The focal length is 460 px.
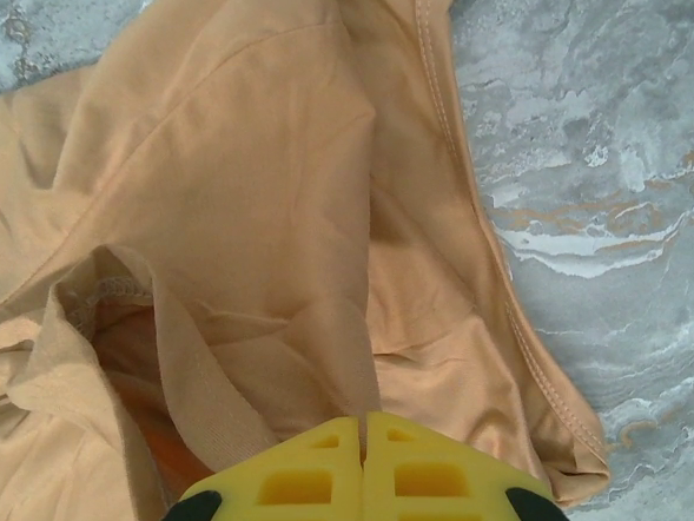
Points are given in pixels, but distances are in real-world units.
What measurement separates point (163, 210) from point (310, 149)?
0.060 meters

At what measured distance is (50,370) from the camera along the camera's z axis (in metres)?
0.160

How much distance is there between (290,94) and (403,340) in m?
0.102

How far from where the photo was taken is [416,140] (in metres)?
0.179

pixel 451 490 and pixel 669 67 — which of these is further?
pixel 669 67

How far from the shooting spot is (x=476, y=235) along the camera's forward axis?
7.11 inches

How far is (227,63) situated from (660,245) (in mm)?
179

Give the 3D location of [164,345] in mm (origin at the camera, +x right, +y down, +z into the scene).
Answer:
(-61, 29, 155)

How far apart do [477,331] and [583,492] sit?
0.078 m

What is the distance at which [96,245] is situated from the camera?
180mm

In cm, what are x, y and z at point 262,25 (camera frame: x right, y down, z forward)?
(-3.0, -8.3, 16.2)

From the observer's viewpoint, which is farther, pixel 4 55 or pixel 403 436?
pixel 4 55

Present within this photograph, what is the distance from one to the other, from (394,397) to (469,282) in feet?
0.184

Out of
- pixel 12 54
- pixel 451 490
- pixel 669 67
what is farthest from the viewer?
pixel 12 54

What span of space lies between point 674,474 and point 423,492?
178 millimetres

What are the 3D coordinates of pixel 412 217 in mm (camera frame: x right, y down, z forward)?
(26, -17, 181)

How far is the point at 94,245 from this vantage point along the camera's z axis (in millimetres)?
180

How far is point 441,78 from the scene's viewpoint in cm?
17.3

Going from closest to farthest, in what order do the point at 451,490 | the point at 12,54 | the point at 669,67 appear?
the point at 451,490 → the point at 669,67 → the point at 12,54

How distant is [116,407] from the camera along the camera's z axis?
155mm

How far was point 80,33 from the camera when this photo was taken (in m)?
0.189

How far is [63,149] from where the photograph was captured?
179 mm
